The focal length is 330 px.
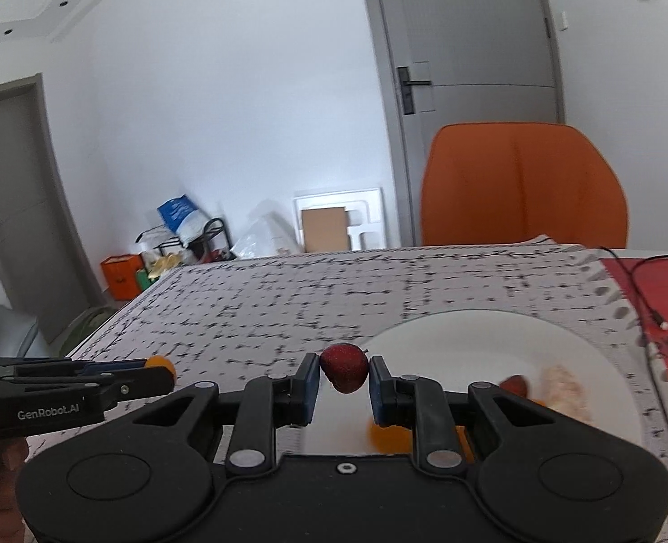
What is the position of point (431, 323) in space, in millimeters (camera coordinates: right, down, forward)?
(74, 39, 244)

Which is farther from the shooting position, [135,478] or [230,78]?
[230,78]

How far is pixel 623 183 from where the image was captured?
2.661 ft

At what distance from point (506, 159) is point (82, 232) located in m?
2.95

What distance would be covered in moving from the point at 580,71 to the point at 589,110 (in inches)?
7.06

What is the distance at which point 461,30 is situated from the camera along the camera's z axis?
45.29 inches

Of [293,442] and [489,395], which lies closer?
[489,395]

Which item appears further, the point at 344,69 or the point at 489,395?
the point at 344,69

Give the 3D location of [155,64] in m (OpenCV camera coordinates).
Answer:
(-1.086, -1.252, 1.527)

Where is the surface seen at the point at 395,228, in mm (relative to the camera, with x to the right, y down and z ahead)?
(309, -216, 1676)

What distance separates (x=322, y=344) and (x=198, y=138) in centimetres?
181.8

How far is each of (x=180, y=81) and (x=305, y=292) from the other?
183.6cm

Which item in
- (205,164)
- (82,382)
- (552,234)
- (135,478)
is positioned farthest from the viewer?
(205,164)

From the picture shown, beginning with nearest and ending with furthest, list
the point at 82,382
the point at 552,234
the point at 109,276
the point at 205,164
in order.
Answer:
the point at 82,382 < the point at 552,234 < the point at 205,164 < the point at 109,276

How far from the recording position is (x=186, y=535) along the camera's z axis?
35 mm

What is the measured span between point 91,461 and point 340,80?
1.66m

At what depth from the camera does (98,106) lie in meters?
1.71

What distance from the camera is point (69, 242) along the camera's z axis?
2027mm

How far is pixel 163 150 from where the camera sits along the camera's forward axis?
5.887ft

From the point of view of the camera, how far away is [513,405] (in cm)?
7.3

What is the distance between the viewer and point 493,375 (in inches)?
8.39

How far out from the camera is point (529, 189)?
0.61 metres

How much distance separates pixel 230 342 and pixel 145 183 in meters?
2.08
